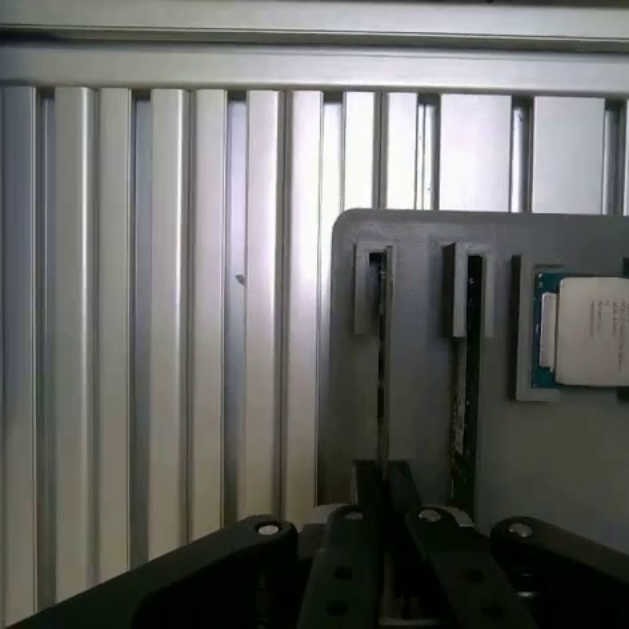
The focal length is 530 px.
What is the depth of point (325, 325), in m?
0.223
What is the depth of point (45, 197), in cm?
22.1
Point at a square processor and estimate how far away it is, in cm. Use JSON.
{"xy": [600, 325], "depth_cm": 20.0}
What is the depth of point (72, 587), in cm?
22.3
